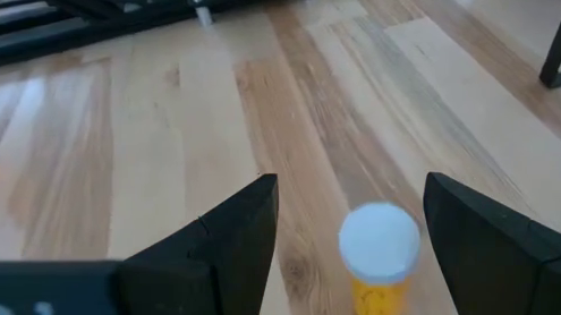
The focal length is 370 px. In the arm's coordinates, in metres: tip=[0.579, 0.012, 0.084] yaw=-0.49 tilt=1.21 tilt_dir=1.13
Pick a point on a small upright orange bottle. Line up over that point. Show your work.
Small upright orange bottle: at (379, 263)
Going straight down, the gripper lands at: (357, 227)
Offset right in the image ≈ 0.006 m
Offset up in the image ≈ -0.013 m
Image right, in the arm's axes = (cos(yaw), sin(yaw)) = (cos(-0.49), sin(-0.49)) = (0.882, -0.471)
Image up, in the arm's axes = (-sin(yaw), cos(yaw)) = (0.471, 0.882)
Move = offset right × image right + offset up × image up = 0.006 × (0.882, -0.471) + (-0.013) × (0.471, 0.882) = (-0.001, -0.014) m
Target = tip + move = (0.579, 0.012) + (-0.001, -0.014) = (0.578, -0.002) m
Distance to move = √((-0.001)² + (-0.014)²) = 0.014 m
Lined up to begin with (within 0.02 m)? 0.014 < 0.02, so yes
